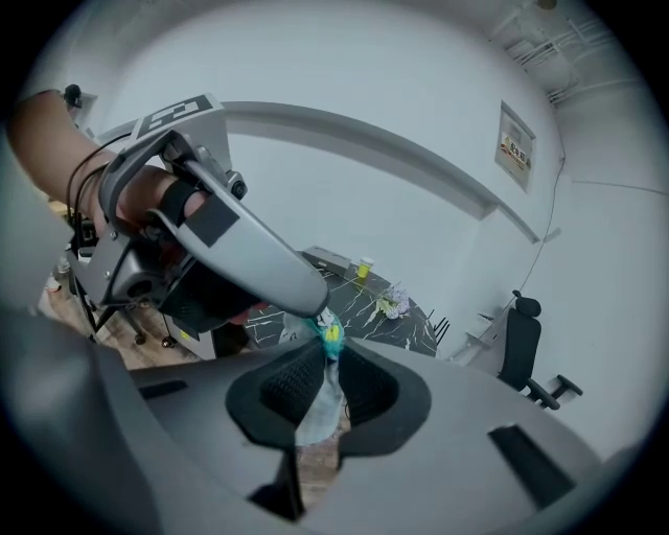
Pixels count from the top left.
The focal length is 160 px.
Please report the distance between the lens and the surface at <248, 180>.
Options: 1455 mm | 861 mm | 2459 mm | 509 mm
861 mm
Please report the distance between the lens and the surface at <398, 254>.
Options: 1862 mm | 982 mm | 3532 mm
982 mm
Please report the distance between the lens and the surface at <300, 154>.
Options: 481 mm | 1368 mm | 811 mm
811 mm
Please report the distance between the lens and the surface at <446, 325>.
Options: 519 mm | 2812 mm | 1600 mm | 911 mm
911 mm
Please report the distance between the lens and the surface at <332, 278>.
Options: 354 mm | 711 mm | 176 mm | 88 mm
711 mm
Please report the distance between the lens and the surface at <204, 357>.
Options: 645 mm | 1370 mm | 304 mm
645 mm
